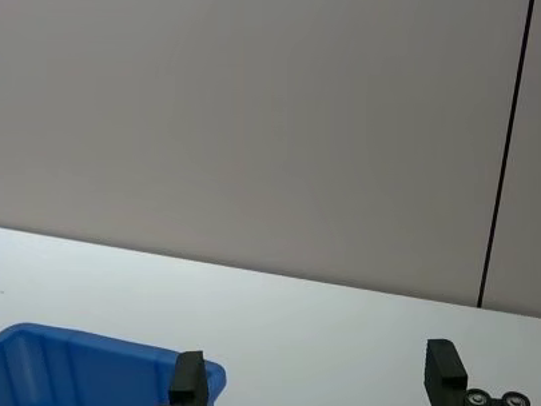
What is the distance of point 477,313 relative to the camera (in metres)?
0.544

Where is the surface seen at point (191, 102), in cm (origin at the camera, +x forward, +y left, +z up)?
(59.7, 8.7, 11.2)

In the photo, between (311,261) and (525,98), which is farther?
(311,261)

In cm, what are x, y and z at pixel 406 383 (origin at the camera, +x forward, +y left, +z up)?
(45.1, -12.0, -16.0)

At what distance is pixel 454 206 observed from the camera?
0.540 metres

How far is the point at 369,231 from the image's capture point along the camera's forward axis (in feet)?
1.909

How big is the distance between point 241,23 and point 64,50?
0.219 m

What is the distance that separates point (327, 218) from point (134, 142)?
24.7 cm

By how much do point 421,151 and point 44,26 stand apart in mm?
445

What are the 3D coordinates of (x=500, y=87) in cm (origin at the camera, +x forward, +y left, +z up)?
(48.5, -21.6, 10.9)

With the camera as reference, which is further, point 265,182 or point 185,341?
point 265,182

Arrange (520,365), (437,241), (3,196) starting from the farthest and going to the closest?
(3,196)
(437,241)
(520,365)

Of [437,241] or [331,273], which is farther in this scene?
[331,273]

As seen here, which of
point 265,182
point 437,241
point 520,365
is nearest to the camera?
point 520,365

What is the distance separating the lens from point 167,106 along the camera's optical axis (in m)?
0.608

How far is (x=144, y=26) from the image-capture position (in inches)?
22.97

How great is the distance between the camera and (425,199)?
0.548 m

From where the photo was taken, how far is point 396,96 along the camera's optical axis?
52.2cm

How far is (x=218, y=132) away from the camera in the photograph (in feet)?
1.966

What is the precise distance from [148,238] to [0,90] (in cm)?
25.5

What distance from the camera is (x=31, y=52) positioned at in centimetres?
63.6

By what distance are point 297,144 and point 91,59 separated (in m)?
0.257

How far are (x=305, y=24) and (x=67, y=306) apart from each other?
385 millimetres
